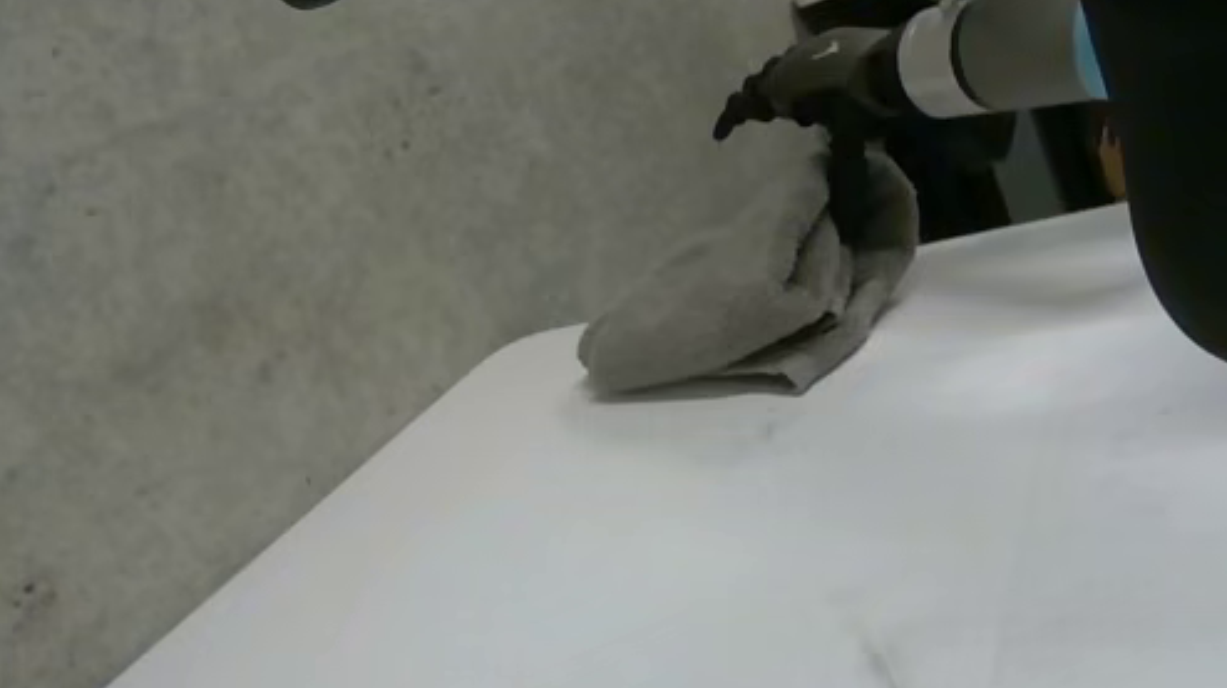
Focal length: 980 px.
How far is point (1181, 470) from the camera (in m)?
0.380
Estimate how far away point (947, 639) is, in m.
0.346
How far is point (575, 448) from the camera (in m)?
0.632
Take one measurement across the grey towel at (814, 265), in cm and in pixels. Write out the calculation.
Actual span ≈ 21.7 cm
Endpoints: (651, 387), (912, 193)
Span in pixels = √((912 - 651)² + (387 - 193)²) = 325 px
